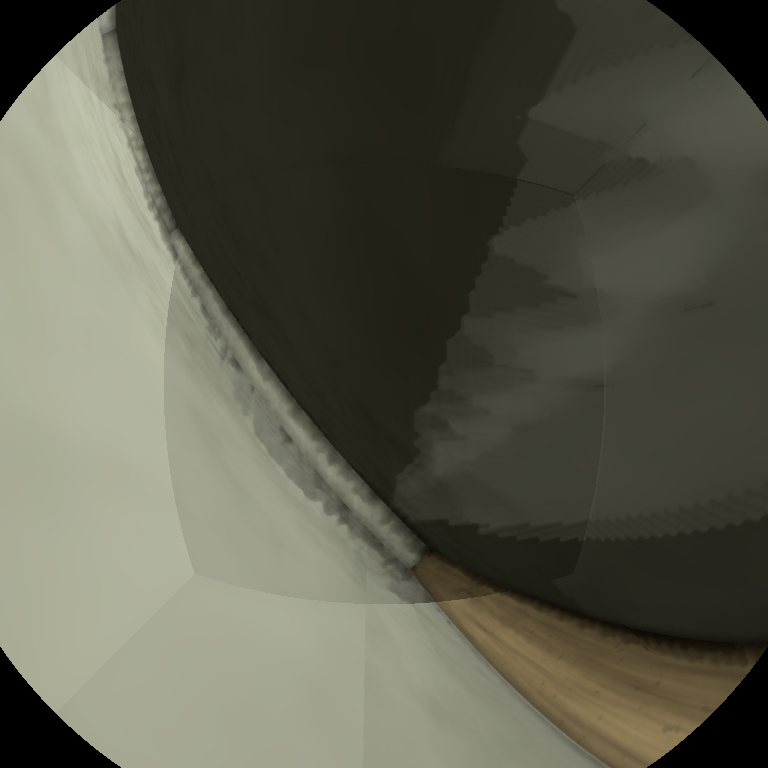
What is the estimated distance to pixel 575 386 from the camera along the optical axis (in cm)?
10.1

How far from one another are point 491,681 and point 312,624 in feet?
1.04

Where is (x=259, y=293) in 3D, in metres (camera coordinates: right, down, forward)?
(-0.250, -0.181, 0.505)

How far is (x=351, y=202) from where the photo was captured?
0.14 metres

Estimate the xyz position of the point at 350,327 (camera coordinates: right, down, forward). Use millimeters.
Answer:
(-31, -52, 255)

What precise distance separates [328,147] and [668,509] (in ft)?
0.86

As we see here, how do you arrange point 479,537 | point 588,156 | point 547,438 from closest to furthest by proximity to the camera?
1. point 588,156
2. point 547,438
3. point 479,537

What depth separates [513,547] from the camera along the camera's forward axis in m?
0.28

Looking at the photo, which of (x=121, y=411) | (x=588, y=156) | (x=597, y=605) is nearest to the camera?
(x=588, y=156)

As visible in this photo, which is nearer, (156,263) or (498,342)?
(498,342)

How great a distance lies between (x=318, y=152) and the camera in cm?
12.3

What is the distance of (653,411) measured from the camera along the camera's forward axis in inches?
2.83

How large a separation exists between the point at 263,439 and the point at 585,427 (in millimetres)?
442

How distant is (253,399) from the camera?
32.75 inches

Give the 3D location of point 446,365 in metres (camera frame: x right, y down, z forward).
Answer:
(0.039, -0.012, 0.173)

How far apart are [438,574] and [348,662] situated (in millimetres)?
998

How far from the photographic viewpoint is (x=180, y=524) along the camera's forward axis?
0.07 meters

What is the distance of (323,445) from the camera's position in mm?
1443

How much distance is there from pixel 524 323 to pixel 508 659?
0.51 metres

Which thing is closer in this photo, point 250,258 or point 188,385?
point 188,385

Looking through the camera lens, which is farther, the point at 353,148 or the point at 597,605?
the point at 597,605

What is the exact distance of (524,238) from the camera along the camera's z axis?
0.08 meters

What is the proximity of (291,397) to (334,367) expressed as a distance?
1.26 metres
